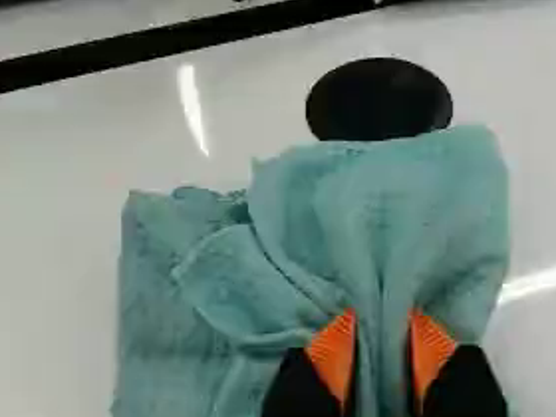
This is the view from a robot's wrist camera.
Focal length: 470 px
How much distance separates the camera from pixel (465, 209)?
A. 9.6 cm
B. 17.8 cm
B
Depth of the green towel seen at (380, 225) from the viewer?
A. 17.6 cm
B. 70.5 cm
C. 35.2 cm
A
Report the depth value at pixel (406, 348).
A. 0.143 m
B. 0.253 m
A
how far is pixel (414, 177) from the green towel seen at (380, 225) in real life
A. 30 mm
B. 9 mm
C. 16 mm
A
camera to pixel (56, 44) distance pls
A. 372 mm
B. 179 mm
A
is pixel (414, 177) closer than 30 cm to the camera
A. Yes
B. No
A
